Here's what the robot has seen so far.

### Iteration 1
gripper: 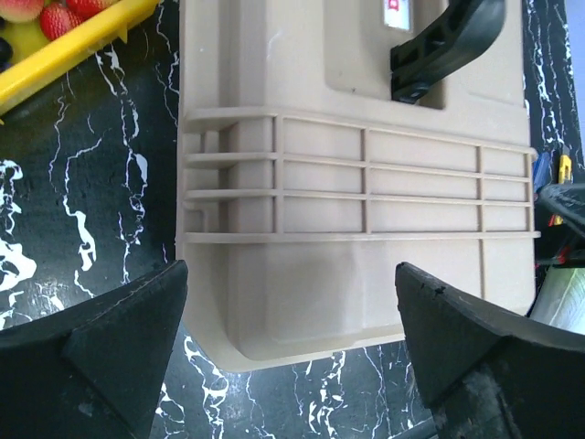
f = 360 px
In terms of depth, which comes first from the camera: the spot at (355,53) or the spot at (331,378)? the spot at (355,53)
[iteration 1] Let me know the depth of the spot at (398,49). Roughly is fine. 8 inches

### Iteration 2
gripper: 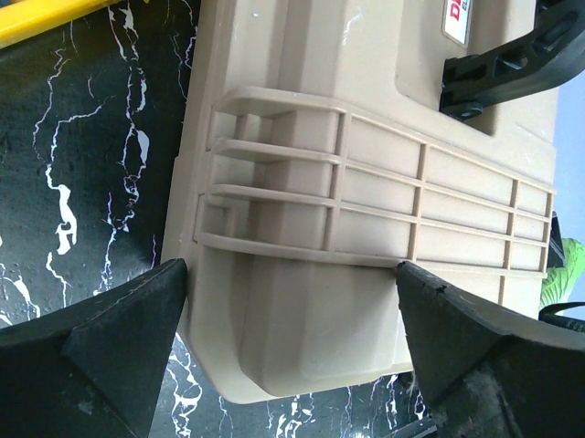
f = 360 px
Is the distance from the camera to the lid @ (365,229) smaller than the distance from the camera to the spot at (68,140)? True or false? true
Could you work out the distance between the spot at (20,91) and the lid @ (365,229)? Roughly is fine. 10 inches
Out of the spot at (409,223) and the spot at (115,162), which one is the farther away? the spot at (115,162)

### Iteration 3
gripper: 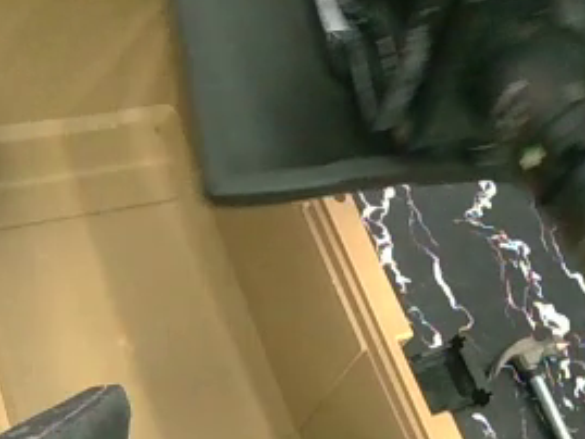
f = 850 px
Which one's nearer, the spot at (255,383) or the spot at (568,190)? the spot at (568,190)
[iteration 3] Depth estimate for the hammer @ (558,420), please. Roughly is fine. 27 inches
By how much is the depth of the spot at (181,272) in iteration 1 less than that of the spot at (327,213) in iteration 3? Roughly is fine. 15 inches
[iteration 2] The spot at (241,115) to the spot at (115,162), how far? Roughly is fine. 8 inches
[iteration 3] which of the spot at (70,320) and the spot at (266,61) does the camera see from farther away the spot at (70,320)
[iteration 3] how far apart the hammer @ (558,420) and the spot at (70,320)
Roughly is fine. 16 inches
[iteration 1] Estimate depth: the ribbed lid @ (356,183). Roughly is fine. 7 inches
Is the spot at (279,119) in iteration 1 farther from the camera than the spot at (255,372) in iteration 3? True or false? false
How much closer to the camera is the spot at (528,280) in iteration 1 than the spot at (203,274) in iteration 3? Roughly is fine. 17 inches
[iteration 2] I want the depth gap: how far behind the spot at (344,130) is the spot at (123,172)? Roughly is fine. 6 inches
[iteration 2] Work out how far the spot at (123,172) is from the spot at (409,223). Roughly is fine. 9 inches
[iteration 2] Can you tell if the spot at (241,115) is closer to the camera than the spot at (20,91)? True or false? true
